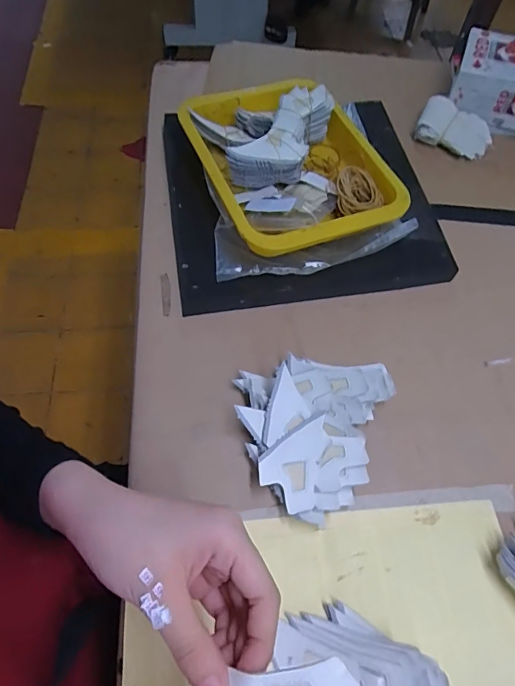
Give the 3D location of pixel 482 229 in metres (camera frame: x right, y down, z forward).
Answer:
(0.276, -0.139, 0.545)

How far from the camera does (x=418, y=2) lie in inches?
68.48

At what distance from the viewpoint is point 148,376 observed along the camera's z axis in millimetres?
423

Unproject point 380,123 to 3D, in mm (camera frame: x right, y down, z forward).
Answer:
(162, -289, 586)

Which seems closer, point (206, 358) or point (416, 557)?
point (416, 557)

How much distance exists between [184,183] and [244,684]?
47.8 centimetres

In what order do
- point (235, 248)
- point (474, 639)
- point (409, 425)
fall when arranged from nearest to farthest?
point (474, 639) → point (409, 425) → point (235, 248)

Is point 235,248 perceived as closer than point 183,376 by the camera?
No

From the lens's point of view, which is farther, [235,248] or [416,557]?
[235,248]

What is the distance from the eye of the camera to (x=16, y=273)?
1.292m

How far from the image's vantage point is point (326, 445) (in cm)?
37.8

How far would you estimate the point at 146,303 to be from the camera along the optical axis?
467 mm

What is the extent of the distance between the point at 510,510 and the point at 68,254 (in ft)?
4.237

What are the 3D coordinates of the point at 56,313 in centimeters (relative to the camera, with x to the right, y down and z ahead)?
(-56.0, -8.1, 124.5)

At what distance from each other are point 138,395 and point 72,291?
96.4cm

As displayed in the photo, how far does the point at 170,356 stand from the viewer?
43.8 centimetres

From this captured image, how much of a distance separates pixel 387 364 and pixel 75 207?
1.249 m

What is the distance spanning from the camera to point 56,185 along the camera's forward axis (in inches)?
55.62

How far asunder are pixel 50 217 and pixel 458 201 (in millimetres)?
1260

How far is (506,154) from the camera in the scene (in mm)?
597

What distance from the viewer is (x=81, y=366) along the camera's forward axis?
1.209 metres

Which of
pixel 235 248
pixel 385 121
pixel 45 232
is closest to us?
pixel 235 248

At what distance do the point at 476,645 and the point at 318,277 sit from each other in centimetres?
34.3
